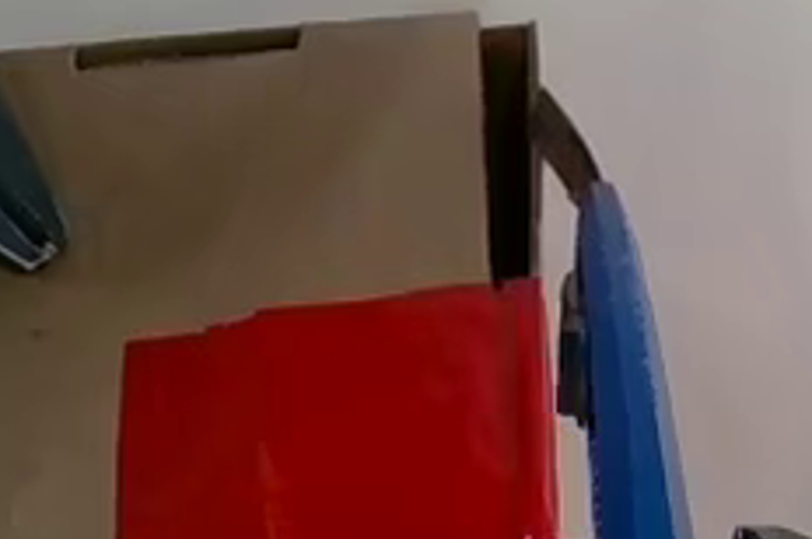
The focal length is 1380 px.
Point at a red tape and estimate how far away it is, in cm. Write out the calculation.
Location: (330, 467)
Edges: (119, 494), (550, 440)
Size in pixels = √((550 - 119)² + (494 - 440)²) = 434 px
Actual size ≈ 4.9 cm
Distance from the camera = focal length · actual size / size in pixels = 1380 · 4.9 / 434 = 15.6 cm
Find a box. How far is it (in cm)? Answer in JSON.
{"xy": [183, 488], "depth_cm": 15.7}
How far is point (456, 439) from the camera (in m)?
0.157
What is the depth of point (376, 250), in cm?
16.8
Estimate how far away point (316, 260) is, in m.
0.168
